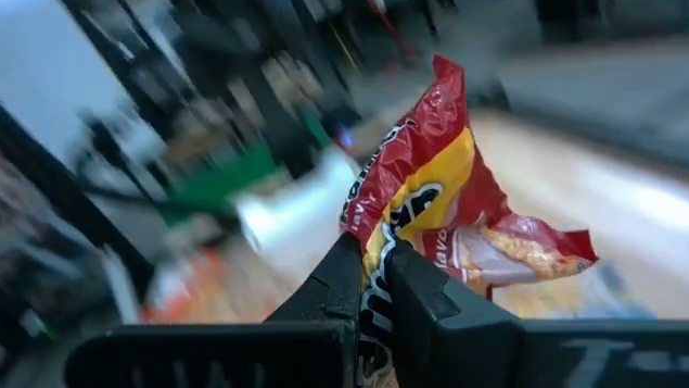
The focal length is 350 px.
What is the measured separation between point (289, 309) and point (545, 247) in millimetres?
99

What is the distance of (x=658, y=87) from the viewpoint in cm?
204.7

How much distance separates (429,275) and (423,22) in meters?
5.29

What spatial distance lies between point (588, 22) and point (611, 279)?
3.59 m

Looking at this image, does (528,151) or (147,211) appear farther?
(147,211)

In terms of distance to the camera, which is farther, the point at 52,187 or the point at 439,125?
the point at 52,187

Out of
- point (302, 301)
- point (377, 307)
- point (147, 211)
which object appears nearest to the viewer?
point (302, 301)

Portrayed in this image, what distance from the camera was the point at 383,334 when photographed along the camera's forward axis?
8.6cm

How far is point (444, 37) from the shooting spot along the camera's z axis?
5.14 m

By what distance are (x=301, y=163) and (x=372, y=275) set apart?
569mm

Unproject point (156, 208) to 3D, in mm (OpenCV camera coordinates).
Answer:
(-355, 27, 665)

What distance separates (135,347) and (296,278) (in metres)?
0.49

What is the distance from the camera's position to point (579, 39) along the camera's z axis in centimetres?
308.9

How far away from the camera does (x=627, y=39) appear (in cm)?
271.2

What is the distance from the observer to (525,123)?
626 millimetres

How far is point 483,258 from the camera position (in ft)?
0.39

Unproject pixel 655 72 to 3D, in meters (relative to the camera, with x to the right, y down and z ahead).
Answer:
(1.922, -0.750, 2.181)

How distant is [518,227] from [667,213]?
0.38 metres

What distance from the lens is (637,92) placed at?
2.09 meters

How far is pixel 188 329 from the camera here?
3.6 cm

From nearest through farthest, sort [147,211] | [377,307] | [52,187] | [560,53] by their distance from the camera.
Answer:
[377,307] → [52,187] → [147,211] → [560,53]

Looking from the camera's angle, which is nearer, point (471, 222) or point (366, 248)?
point (366, 248)

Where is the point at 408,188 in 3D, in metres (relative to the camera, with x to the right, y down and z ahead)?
(0.019, -0.002, 0.106)
